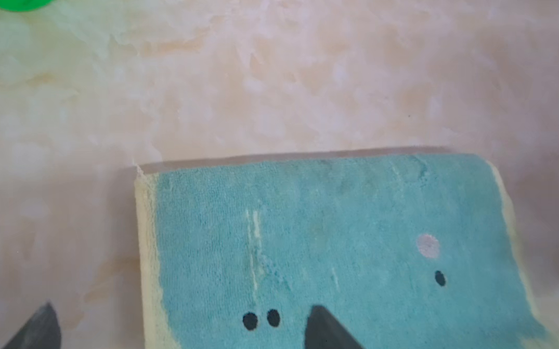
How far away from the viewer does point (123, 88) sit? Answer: 22.5 centimetres
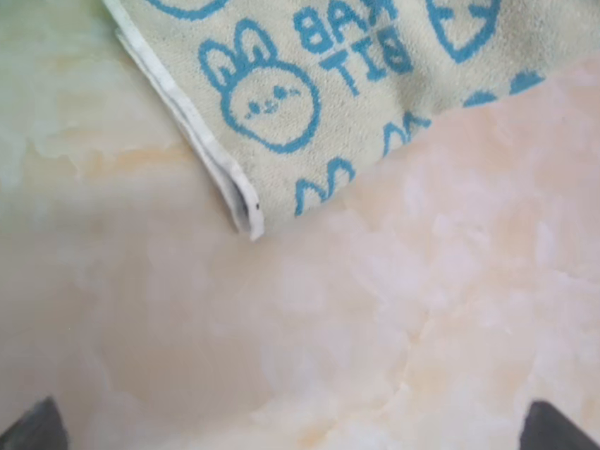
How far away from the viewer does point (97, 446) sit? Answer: 18.2 centimetres
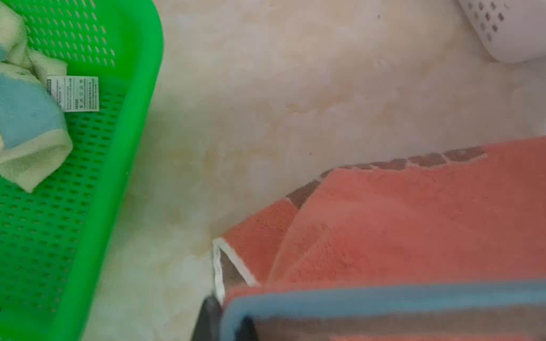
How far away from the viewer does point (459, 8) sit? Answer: 33.5 centimetres
